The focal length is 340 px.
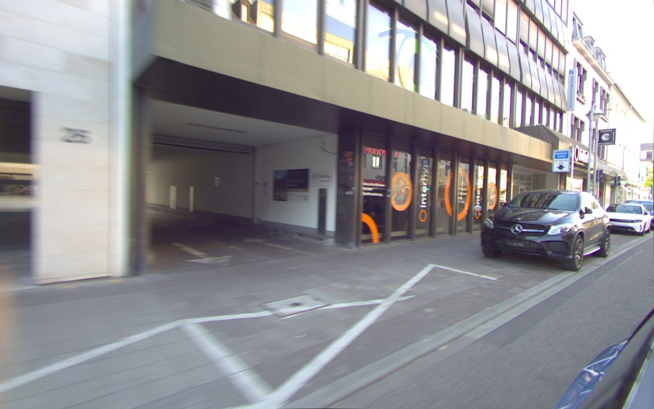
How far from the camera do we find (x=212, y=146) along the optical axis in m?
11.3

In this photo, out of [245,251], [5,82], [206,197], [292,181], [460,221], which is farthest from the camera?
[206,197]

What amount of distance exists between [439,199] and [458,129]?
4.01 meters

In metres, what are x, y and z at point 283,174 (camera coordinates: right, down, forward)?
(-1.32, -0.83, 11.28)

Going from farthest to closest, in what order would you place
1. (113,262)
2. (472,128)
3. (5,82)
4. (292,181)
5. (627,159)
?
(627,159)
(292,181)
(472,128)
(113,262)
(5,82)

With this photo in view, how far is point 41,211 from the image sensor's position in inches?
184

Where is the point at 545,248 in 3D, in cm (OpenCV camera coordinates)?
(467, 97, 709)

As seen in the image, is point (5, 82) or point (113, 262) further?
point (113, 262)

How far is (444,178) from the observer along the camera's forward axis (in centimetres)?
1248

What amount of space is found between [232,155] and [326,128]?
19.6ft

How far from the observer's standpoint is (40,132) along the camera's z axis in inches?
179

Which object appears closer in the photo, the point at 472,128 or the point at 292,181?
the point at 472,128

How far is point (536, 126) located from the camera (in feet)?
49.1

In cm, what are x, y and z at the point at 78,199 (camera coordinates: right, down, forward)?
(-359, -1, 497)

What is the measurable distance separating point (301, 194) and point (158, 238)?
13.9ft

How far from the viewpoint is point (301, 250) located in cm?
805

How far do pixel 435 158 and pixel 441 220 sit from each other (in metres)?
2.48

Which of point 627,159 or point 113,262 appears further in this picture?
point 627,159

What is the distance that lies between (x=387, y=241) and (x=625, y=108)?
38406mm

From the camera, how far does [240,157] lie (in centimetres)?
1358

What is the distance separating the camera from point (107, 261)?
17.1 ft

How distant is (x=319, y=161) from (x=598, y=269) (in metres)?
7.07

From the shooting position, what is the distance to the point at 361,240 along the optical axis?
10.0 m
